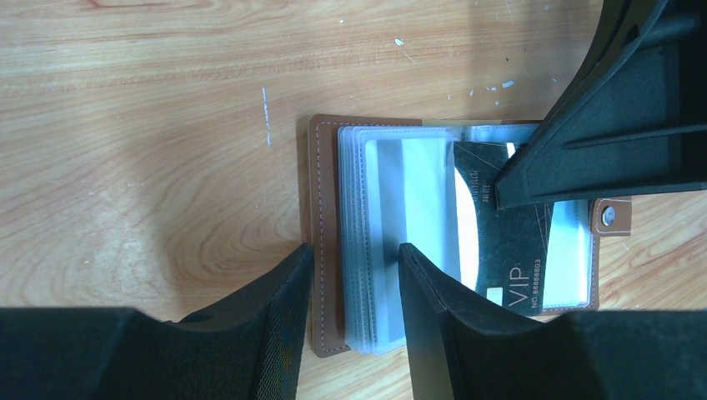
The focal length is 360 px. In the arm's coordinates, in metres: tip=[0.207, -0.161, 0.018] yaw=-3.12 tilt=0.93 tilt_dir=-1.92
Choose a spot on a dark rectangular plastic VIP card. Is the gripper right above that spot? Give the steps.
Dark rectangular plastic VIP card: pixel (513, 228)
Going straight down, the gripper lands at: (358, 248)
Error right in the image ≈ 0.077 m
Error up in the image ≈ 0.007 m
Image right, in the arm's axes = (cos(yaw), sin(yaw)) = (cos(-3.12), sin(-3.12)) = (-1.000, -0.022)
Image up, in the arm's axes = (-sin(yaw), cos(yaw)) = (0.022, -1.000)
Move = error right * image right + error up * image up = 0.077 * (-1.000, -0.022) + 0.007 * (0.022, -1.000) = (-0.077, -0.009) m
New position = tip + move = (0.207, -0.161) + (-0.077, -0.009) = (0.130, -0.170) m
Length of the move = sqrt((-0.077)^2 + (-0.009)^2) = 0.078 m
Lined up (within 0.02 m)? 0.078 >= 0.02, so no
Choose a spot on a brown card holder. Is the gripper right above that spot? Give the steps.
Brown card holder: pixel (325, 124)
Going straight down, the gripper lands at: (358, 248)
Error right in the image ≈ -0.013 m
Error up in the image ≈ 0.051 m
Image right, in the arm's axes = (cos(yaw), sin(yaw)) = (cos(-3.12), sin(-3.12)) = (-1.000, -0.022)
Image up, in the arm's axes = (-sin(yaw), cos(yaw)) = (0.022, -1.000)
Move = error right * image right + error up * image up = -0.013 * (-1.000, -0.022) + 0.051 * (0.022, -1.000) = (0.014, -0.051) m
New position = tip + move = (0.207, -0.161) + (0.014, -0.051) = (0.221, -0.212) m
Length of the move = sqrt(0.014^2 + (-0.051)^2) = 0.053 m
Lined up (within 0.02 m)? 0.053 >= 0.02, so no
